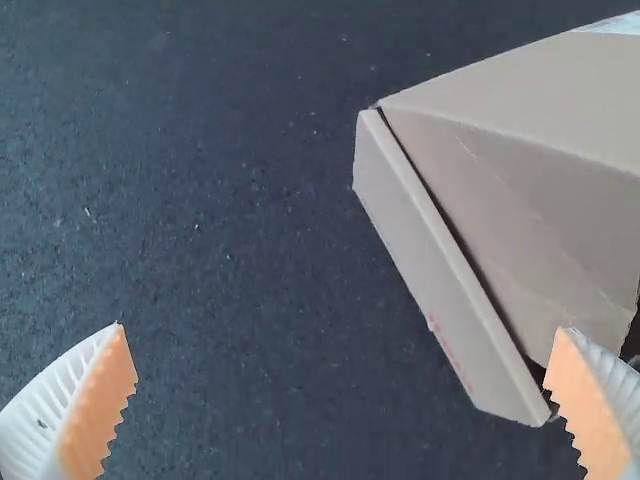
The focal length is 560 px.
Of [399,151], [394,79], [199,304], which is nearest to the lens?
[399,151]

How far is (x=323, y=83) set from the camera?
27.8 centimetres

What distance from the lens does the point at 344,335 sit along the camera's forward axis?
26.3 centimetres

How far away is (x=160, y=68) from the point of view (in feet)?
0.894

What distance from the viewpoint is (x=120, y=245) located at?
259 millimetres

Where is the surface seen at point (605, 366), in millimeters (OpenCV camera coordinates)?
(58, 26, 108)

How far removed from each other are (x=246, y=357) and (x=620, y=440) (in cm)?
19.8

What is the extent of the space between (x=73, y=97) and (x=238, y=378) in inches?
7.12

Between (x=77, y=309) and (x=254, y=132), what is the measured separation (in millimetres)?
130

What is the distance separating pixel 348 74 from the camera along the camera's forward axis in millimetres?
280

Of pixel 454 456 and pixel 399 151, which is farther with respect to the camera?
pixel 454 456

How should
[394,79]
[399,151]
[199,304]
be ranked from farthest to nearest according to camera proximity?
1. [394,79]
2. [199,304]
3. [399,151]

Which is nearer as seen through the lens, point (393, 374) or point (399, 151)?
point (399, 151)

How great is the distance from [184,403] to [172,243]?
0.079 metres

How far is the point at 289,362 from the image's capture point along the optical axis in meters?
0.259

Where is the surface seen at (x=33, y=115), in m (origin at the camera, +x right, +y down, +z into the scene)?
(-0.182, -0.079, 0.263)

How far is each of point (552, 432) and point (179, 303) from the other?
207 mm

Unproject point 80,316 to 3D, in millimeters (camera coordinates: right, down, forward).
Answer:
(-136, 34, 253)

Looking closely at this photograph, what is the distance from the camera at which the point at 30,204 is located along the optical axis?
0.257 meters

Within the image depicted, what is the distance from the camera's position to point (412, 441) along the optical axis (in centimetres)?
26.0

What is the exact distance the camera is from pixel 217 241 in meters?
0.263

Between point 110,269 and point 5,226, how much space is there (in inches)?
3.00
